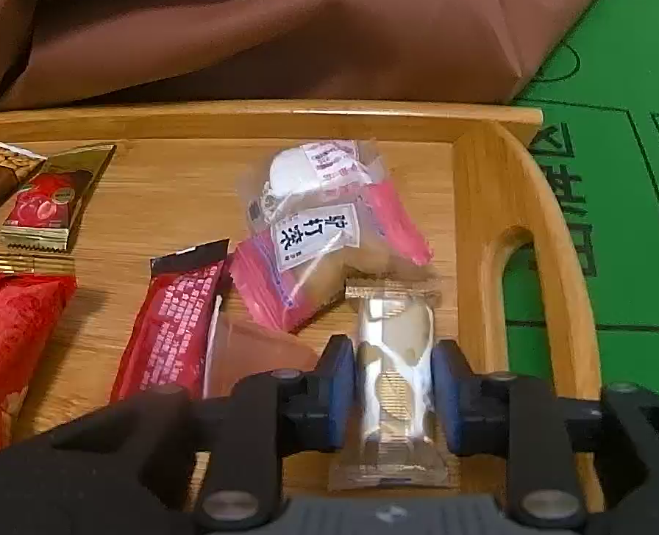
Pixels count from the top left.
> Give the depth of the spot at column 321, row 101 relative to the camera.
Approximately 0.255 metres
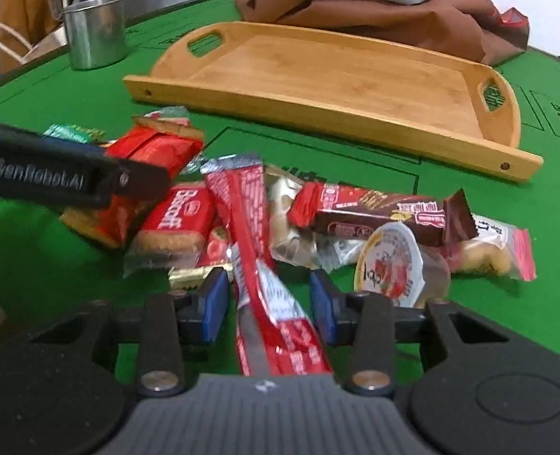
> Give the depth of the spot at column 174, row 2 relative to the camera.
Approximately 0.988 metres
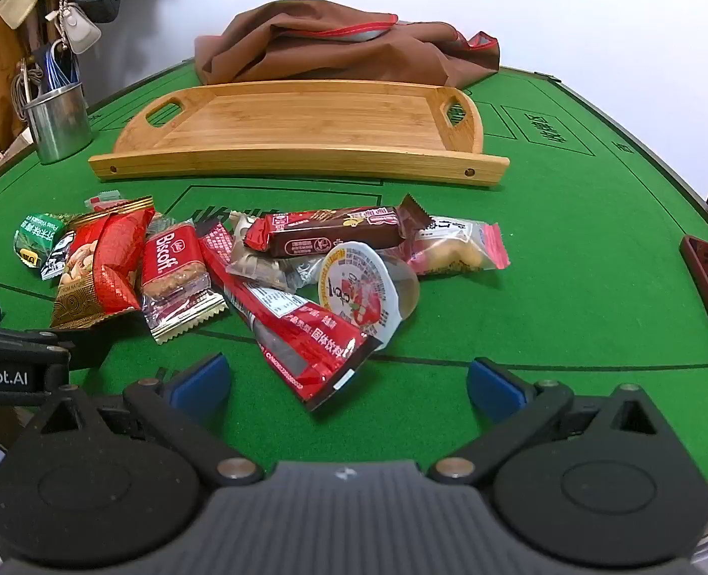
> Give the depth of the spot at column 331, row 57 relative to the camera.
Approximately 0.426 metres
